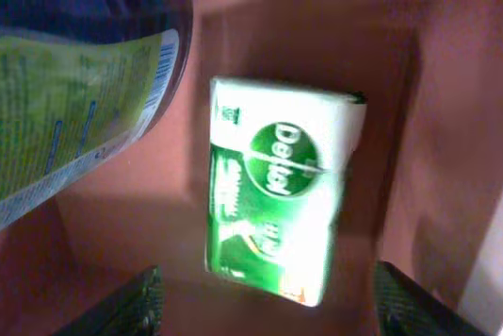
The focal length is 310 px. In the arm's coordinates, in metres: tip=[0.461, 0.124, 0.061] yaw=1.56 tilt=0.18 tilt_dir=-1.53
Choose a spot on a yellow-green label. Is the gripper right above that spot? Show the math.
Yellow-green label: at (56, 105)
Spot straight below the gripper: (275, 218)
Error right in the image ≈ -0.050 m
Error up in the image ≈ 0.054 m
Image right, in the arm's axes = (cos(yaw), sin(yaw)) = (cos(1.56), sin(1.56)) = (0.011, 1.000)
Image up, in the arm's axes = (-sin(yaw), cos(yaw)) = (-1.000, 0.011)
Move = error right · image right + error up · image up = -0.050 · (0.011, 1.000) + 0.054 · (-1.000, 0.011) = (-0.055, -0.049) m
Target = tip + move = (0.461, 0.124) + (-0.055, -0.049) = (0.406, 0.075) m
Length of the move = √((-0.055)² + (-0.049)²) = 0.074 m
Lined up (within 0.02 m)? 0.074 ≥ 0.02, so no
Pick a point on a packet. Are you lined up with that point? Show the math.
Packet: at (277, 190)
Spot straight below the gripper: (275, 218)
Error right in the image ≈ 0.000 m
Error up in the image ≈ 0.013 m
Image right, in the arm's axes = (cos(yaw), sin(yaw)) = (cos(1.56), sin(1.56)) = (0.011, 1.000)
Image up, in the arm's axes = (-sin(yaw), cos(yaw)) = (-1.000, 0.011)
Move = error right · image right + error up · image up = 0.000 · (0.011, 1.000) + 0.013 · (-1.000, 0.011) = (-0.013, 0.000) m
Target = tip + move = (0.461, 0.124) + (-0.013, 0.000) = (0.448, 0.124) m
Length of the move = √((-0.013)² + 0.000²) = 0.013 m
Lined up (within 0.02 m)? 0.013 < 0.02, so yes
